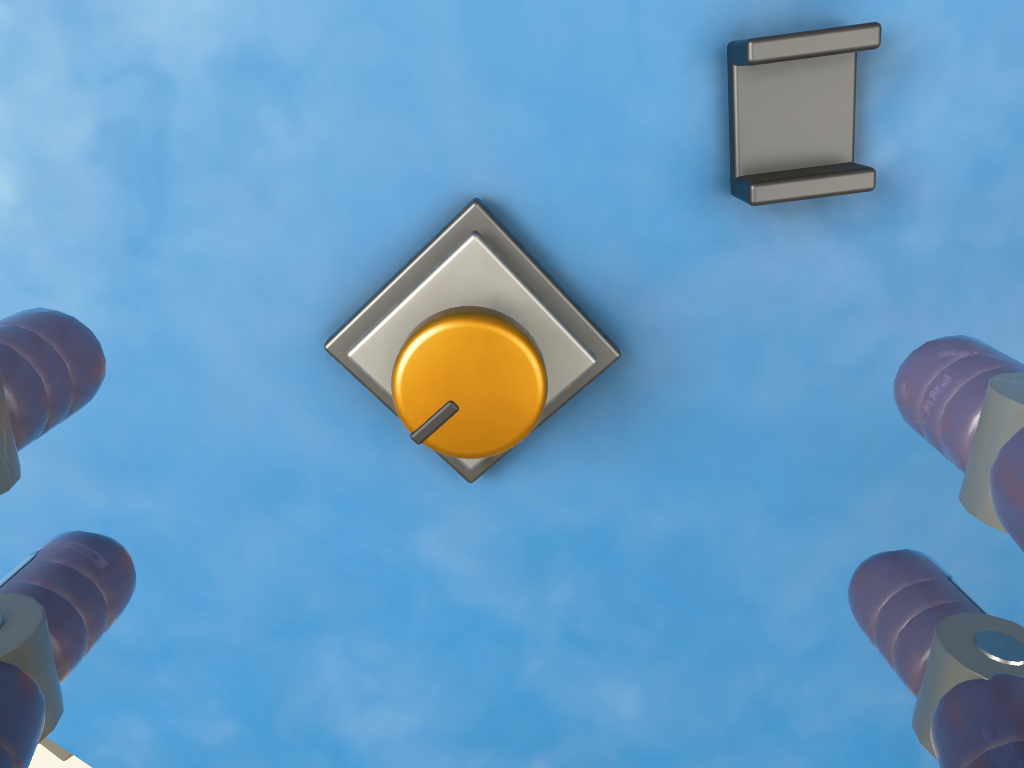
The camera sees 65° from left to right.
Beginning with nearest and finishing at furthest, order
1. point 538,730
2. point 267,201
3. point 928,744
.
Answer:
point 928,744, point 267,201, point 538,730

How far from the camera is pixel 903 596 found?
0.148 m

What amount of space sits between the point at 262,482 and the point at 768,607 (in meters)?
0.224

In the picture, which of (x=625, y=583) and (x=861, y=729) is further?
(x=861, y=729)

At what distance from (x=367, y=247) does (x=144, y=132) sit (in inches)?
3.35

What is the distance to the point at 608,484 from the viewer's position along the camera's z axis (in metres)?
0.335

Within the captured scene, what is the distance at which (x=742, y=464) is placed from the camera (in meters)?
0.332

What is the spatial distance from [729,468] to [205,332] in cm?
21.4

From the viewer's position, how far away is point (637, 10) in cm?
27.1

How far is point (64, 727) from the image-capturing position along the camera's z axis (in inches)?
14.81

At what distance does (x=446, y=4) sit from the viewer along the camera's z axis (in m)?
0.269

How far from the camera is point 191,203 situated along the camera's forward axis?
0.956ft

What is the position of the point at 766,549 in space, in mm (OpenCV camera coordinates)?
(109, 71, 347)

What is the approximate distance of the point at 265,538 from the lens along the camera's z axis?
342mm

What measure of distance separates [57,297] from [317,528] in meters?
0.133

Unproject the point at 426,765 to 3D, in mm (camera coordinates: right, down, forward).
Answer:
(-41, 182, 388)

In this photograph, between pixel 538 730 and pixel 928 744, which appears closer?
pixel 928 744

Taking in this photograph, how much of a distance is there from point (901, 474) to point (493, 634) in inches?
7.34

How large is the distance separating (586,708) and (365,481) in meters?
0.152

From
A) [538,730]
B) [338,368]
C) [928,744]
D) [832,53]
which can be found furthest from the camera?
[538,730]

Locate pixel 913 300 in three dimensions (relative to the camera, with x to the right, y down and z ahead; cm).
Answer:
(15.3, -3.2, 30.8)

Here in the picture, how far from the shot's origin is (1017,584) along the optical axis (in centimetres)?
35.5
